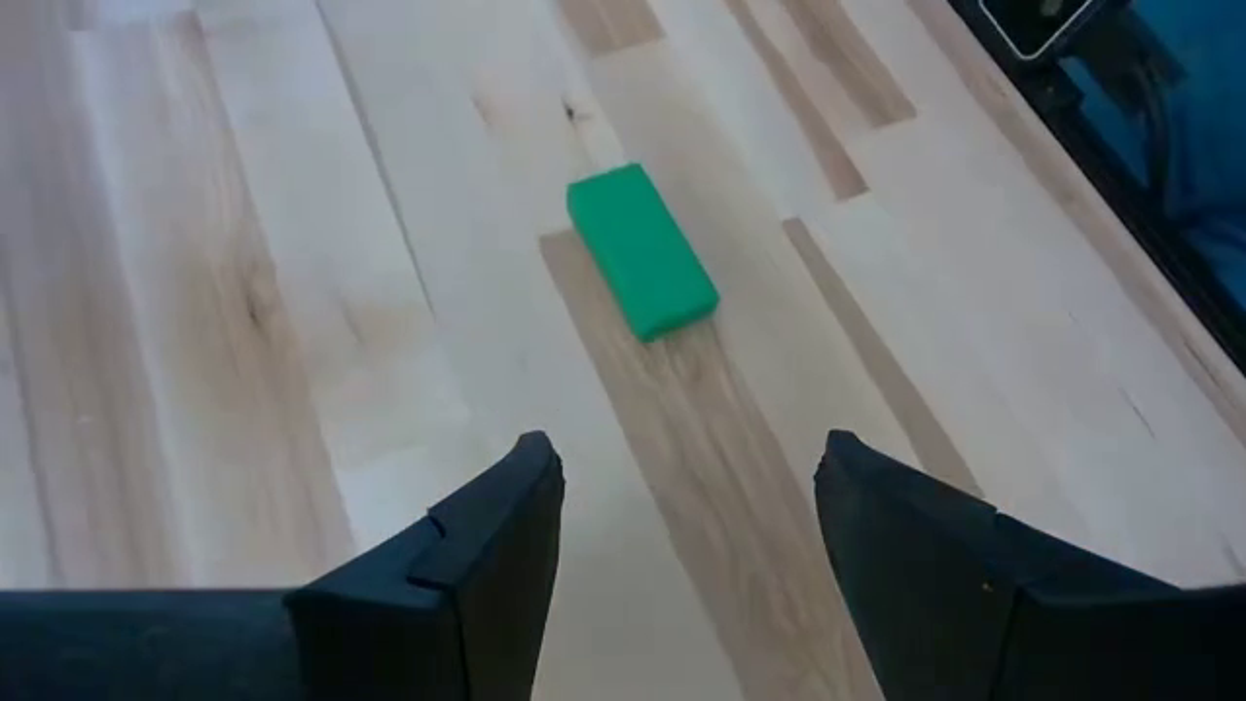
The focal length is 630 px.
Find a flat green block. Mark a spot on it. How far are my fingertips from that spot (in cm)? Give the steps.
Where the fingertips would meet: pixel (687, 467), depth ≈ 11.0 cm
Flat green block: pixel (643, 248), depth ≈ 21.6 cm
Forward = object depth − fingertip depth = 21.6 − 11.0 = 10.6 cm
Right of the fingertips ≈ -0.5 cm
Down from the fingertips ≈ -5.6 cm
Distance = √(forward² + right² + down²) = √(10.6² + (-0.5)² + (-5.6)²) = 12.0 cm
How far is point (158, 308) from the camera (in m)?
0.202
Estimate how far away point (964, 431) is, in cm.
21.9
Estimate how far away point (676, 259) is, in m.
0.215
